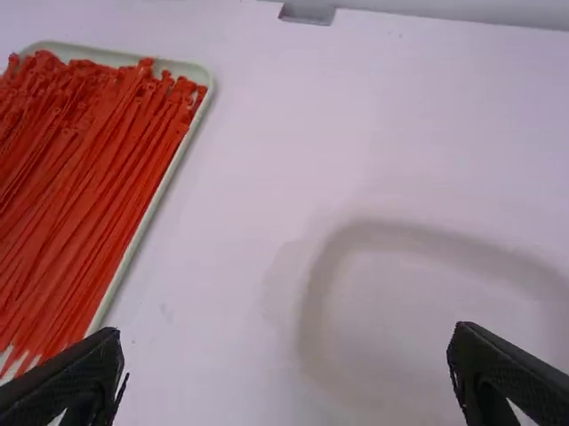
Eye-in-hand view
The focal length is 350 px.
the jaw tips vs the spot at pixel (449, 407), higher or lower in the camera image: higher
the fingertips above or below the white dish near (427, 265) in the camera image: below
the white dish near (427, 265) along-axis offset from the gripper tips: 0.160m
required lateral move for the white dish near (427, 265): right
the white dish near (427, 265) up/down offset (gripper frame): 0.081m down
